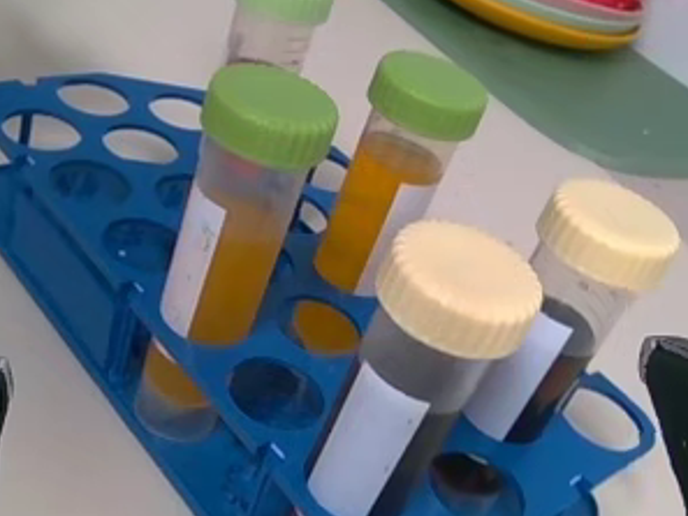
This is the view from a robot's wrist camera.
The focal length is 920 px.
Prompt: What's the camera depth reading for pixel (100, 144)?
Response: 0.325 m.

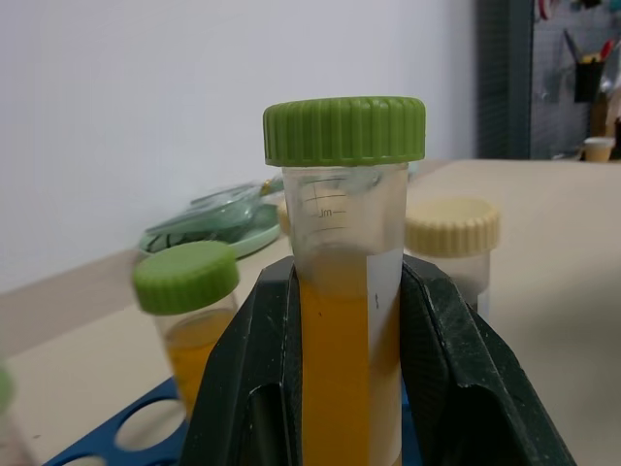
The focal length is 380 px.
Prompt: What's the camera depth reading for pixel (255, 204)?
Response: 0.506 m.

